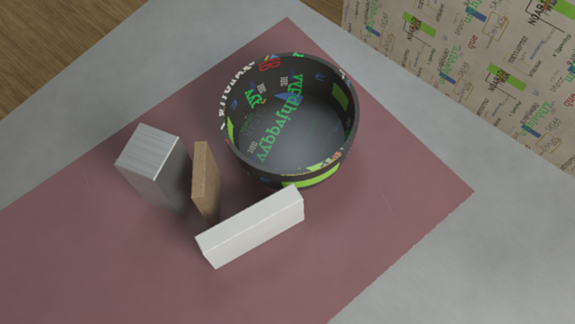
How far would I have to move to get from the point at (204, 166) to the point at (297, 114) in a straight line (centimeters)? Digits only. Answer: 12.2
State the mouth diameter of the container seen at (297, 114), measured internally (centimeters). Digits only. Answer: 10.9
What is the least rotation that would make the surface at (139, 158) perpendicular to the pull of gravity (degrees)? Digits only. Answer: 0
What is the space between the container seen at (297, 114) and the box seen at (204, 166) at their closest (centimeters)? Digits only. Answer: 1.4
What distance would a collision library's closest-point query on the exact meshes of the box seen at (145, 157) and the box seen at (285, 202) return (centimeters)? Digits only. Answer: 4.2
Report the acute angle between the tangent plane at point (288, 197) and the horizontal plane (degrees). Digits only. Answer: 0
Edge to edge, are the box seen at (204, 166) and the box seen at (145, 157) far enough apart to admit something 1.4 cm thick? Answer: nope
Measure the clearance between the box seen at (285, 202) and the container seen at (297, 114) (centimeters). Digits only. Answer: 0.5
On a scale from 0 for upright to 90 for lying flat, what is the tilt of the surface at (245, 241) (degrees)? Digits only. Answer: 0
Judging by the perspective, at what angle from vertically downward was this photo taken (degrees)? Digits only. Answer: 25
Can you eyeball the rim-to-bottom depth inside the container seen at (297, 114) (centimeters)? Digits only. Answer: 5.0
